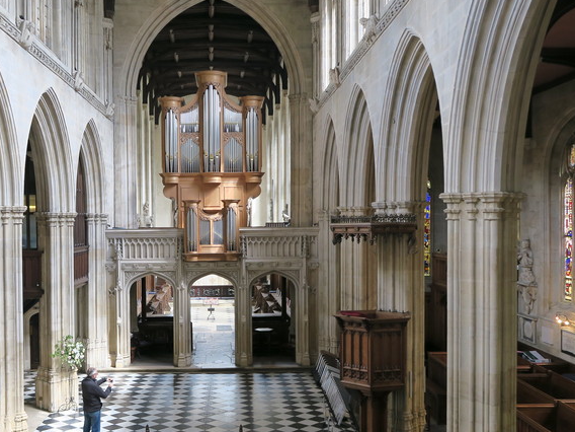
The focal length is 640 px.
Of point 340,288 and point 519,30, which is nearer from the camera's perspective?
point 519,30

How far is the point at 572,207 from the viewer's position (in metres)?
15.2

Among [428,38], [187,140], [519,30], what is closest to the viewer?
[519,30]

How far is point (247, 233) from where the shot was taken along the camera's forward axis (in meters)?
19.2

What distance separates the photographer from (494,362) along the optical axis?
24.3 ft

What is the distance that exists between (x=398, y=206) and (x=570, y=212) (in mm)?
6060

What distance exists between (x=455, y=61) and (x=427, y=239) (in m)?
14.8

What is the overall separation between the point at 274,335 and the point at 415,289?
10421 mm

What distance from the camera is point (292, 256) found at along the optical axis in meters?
19.3

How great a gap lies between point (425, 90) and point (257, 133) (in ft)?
38.1

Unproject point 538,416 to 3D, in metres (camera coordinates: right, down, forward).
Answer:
(4.12, 3.32, 10.87)

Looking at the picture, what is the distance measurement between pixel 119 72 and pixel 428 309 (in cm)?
1248

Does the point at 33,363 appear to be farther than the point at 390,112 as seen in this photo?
Yes

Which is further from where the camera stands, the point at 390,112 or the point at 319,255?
the point at 319,255

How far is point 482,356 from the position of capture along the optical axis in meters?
7.51

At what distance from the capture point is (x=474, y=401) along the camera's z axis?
7574 mm

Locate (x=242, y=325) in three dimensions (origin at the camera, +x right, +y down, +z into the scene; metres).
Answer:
(-1.36, 3.26, 18.92)

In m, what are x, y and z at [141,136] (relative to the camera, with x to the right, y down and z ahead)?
(-7.10, -3.86, 30.46)

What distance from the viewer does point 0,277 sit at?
35.5 feet

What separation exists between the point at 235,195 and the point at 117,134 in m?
4.33

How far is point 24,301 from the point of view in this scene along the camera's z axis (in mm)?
16456

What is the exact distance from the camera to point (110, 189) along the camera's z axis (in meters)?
19.1

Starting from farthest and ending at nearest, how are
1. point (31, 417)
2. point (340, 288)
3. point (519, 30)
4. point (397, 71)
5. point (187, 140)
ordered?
point (187, 140) → point (340, 288) → point (31, 417) → point (397, 71) → point (519, 30)
